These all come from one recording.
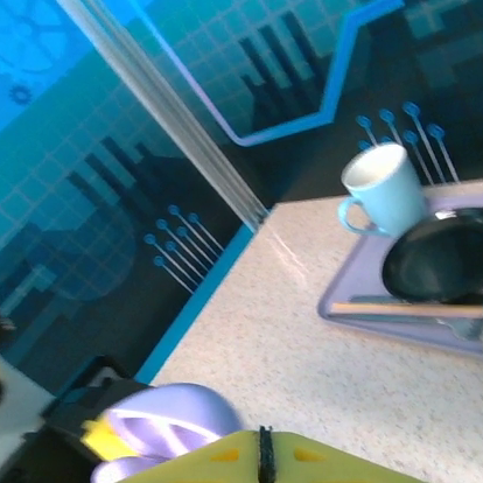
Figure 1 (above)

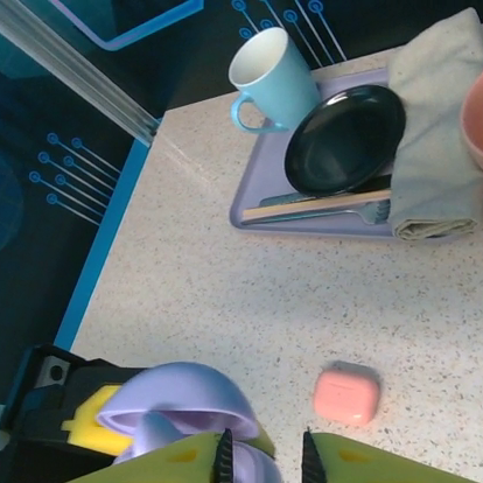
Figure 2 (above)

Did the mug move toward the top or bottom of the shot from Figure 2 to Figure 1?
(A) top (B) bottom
B
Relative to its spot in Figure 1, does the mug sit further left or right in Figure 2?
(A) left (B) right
A
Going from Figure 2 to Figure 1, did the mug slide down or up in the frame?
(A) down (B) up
A
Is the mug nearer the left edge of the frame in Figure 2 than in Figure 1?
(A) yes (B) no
A
